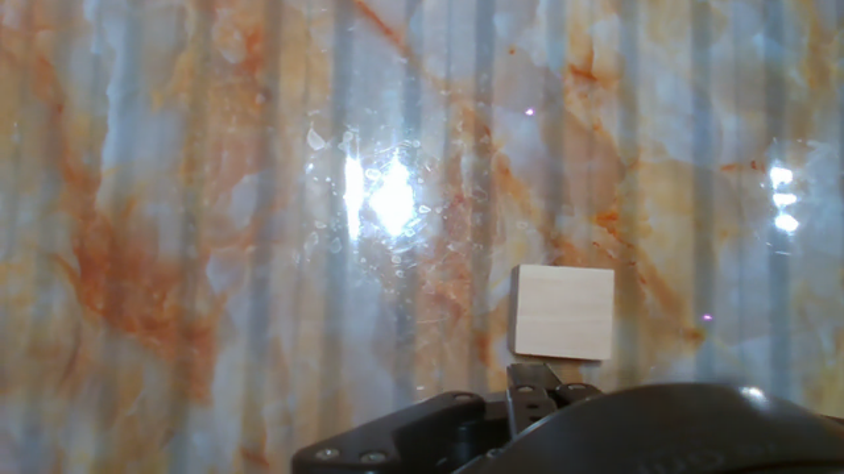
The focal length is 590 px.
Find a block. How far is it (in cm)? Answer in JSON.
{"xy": [561, 296], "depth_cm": 32.0}
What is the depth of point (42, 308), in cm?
37.1
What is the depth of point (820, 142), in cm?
37.1
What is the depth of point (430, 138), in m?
0.376
